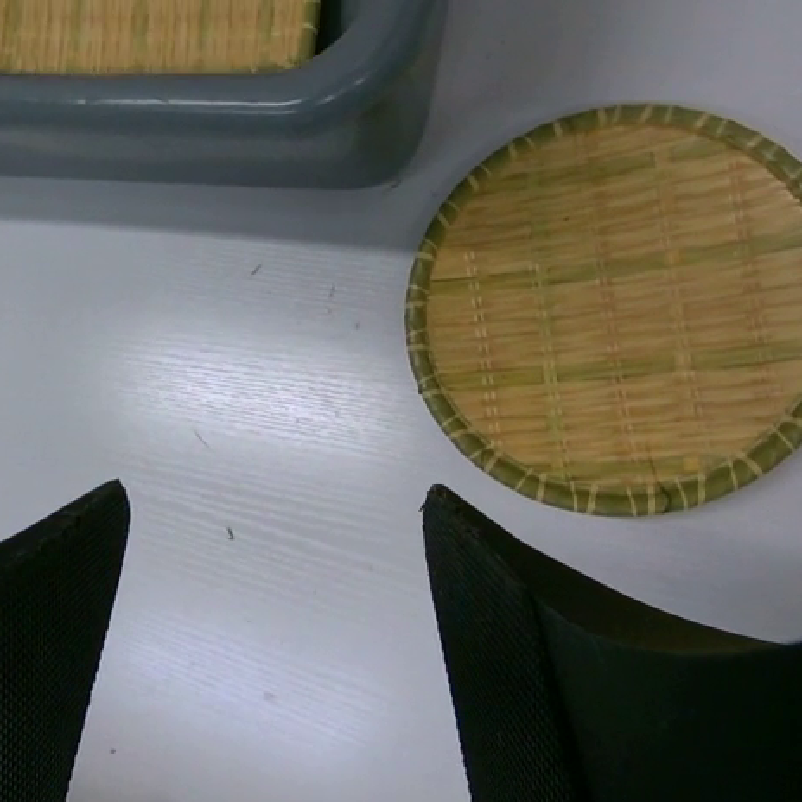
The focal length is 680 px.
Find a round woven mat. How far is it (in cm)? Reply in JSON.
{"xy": [623, 311], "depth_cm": 29.9}
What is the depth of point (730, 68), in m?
0.297
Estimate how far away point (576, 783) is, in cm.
6.9
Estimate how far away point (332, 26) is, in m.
0.355
